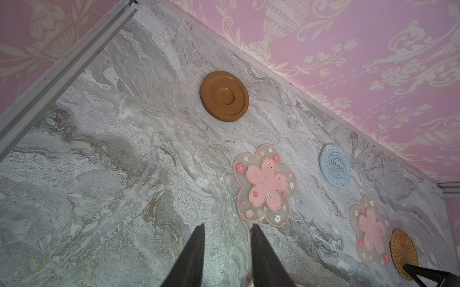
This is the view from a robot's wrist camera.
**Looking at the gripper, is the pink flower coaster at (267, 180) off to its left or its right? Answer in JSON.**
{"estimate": "right"}

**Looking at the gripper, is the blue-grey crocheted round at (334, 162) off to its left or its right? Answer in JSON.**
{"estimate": "right"}

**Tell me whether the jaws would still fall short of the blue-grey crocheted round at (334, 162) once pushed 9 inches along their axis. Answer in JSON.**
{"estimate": true}

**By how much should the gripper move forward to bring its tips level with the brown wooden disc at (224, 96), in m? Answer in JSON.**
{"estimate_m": 0.290}

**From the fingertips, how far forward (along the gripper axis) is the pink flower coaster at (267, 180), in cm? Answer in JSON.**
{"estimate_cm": 20.2}

